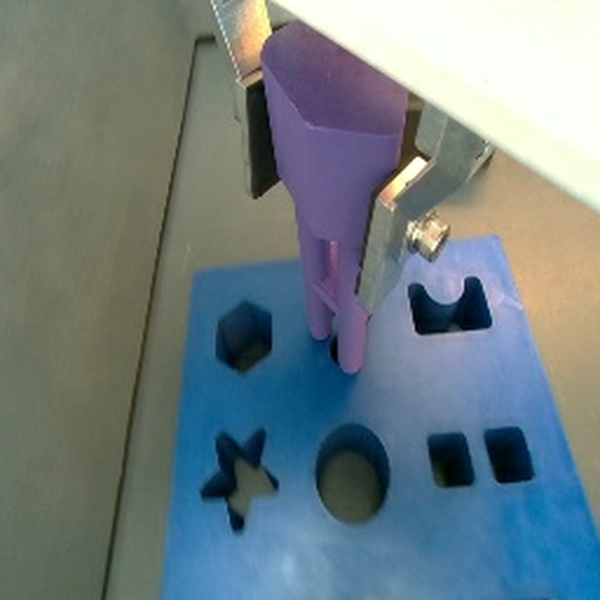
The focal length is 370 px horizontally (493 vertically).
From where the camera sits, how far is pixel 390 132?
0.121 m

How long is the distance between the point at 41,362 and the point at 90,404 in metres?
0.039

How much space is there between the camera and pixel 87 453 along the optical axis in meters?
0.257

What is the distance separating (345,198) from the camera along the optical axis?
142mm

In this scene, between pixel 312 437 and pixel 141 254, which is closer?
pixel 312 437

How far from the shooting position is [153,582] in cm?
24.2

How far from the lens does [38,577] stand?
218 mm

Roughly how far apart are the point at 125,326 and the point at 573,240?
1.275ft

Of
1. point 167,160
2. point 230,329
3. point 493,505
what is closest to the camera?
point 493,505

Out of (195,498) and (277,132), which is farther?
(195,498)

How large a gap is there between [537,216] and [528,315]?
3.27 inches

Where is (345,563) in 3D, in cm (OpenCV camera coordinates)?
(2.8, 10.3, 19.2)

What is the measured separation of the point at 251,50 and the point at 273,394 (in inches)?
6.00

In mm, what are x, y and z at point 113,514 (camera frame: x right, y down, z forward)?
(-127, 112, 257)

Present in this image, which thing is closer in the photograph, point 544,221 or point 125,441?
point 125,441

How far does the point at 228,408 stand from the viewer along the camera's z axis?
9.20 inches

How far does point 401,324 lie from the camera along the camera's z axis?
0.805 feet

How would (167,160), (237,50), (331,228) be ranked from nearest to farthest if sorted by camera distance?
(237,50), (331,228), (167,160)

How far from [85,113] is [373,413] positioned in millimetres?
322

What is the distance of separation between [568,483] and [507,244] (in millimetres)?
173

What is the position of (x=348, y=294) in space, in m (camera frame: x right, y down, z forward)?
(0.028, -0.003, 0.185)

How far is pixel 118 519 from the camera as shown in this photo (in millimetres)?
260

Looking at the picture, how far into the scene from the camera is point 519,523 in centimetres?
19.2
